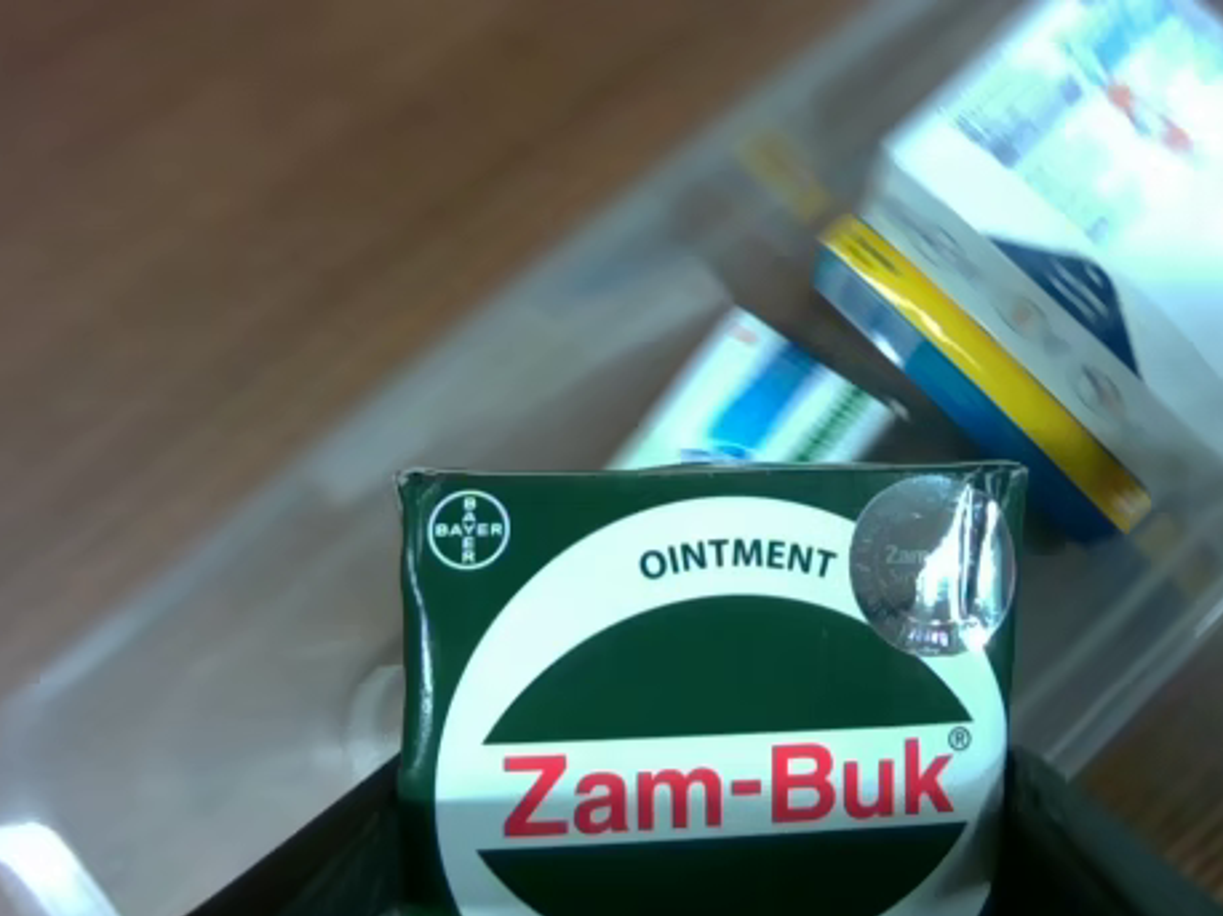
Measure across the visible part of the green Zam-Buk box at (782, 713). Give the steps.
Real span ≈ 5.7 cm
Edge pixels: (407, 713), (1005, 713)
Span in the image = 1005 − 407 = 598 px
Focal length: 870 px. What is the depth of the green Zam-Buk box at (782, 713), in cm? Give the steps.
Distance from the camera = focal length × real span / span in the image = 870 × 5.7 / 598 = 8.3 cm
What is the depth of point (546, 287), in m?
0.272
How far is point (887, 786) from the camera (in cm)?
8.4
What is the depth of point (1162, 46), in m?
0.201
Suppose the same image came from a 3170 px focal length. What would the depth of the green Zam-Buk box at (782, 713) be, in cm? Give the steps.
Distance from the camera = focal length × real span / span in the image = 3170 × 5.7 / 598 = 30.2 cm
